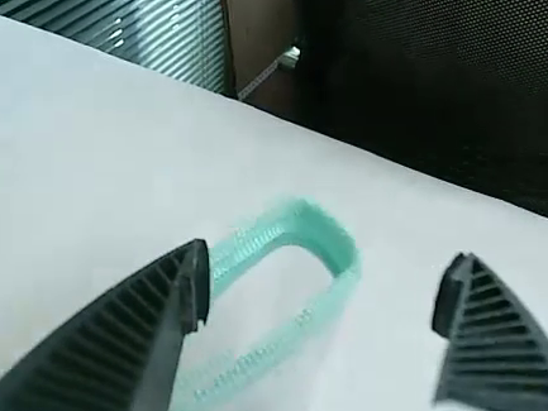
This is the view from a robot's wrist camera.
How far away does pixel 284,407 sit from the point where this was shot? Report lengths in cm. I'd say 34.1 cm.
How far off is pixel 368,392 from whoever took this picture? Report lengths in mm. Its depth is about 353 mm.
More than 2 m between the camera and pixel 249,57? no
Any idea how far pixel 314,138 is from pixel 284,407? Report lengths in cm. roughly 23.8 cm
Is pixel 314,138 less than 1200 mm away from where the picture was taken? yes
